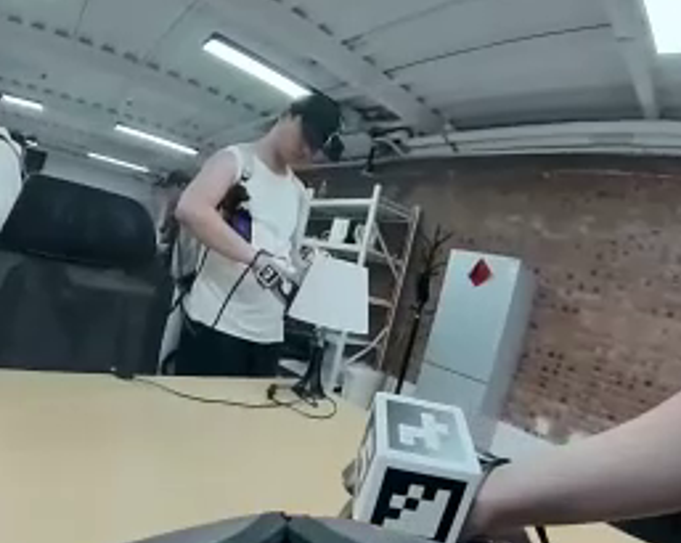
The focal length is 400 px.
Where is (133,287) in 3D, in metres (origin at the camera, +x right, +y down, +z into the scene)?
(-0.488, 0.030, 0.869)

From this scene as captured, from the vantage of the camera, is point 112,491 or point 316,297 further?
point 316,297

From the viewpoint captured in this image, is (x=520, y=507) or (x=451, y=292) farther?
(x=451, y=292)

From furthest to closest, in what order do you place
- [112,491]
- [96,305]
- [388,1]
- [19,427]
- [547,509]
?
[388,1] → [96,305] → [19,427] → [112,491] → [547,509]

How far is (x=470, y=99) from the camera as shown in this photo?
135.14 inches

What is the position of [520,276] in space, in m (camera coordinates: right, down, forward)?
(1.233, 0.019, 2.684)

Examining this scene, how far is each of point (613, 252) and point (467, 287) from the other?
1.134 m

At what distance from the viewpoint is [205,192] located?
40.78 inches

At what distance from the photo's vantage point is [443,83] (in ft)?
10.735

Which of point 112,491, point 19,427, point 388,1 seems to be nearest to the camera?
point 112,491

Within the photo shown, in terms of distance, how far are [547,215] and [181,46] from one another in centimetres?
345.8

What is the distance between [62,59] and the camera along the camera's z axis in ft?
11.175

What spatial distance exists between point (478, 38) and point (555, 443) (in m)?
2.916

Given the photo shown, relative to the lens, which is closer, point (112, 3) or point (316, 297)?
point (316, 297)

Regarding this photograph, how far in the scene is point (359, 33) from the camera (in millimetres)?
2841

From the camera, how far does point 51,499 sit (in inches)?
12.68

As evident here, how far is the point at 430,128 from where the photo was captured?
12.564 feet

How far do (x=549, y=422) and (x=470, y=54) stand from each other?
9.016ft

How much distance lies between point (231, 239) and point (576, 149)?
288.5 centimetres

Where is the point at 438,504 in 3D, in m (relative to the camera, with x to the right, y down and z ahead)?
(0.061, 0.135, 0.212)

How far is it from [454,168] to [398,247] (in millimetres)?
931

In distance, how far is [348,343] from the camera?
12.960 ft

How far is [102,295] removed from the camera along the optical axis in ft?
2.633
